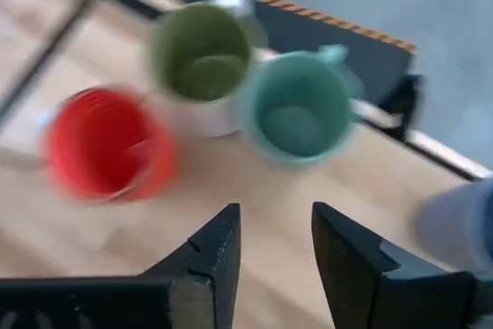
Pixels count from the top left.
I'm trying to aim at the teal mug at (x=297, y=105) — tell me the sideways and up/down shift. [m] Round it.

0.04 m to the right and 0.01 m up

From the wrist cam's point of view, where is the blue-grey mug at (x=487, y=224) relative to the gripper's aim, horizontally and vertically? [m] Round it.

0.23 m to the right and 0.10 m down

Is the gripper going to be short of the blue-grey mug at (x=487, y=224) even after moving 0.13 m in the direction it points?

yes

